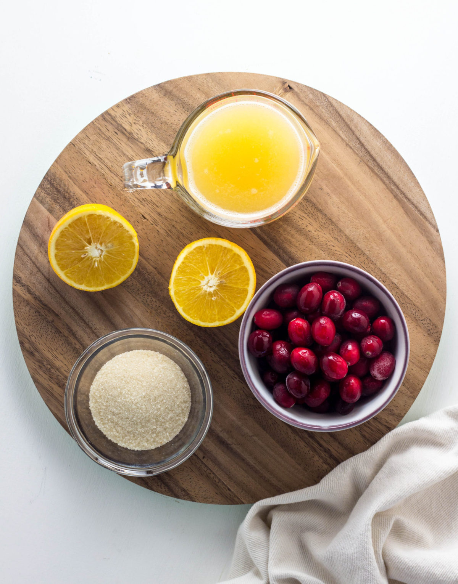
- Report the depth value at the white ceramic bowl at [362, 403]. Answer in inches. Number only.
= 18
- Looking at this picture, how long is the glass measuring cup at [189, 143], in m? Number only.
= 0.15
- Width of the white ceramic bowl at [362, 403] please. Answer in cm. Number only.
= 12
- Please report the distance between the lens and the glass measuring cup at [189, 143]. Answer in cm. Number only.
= 51
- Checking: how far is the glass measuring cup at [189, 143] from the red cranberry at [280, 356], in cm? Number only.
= 18
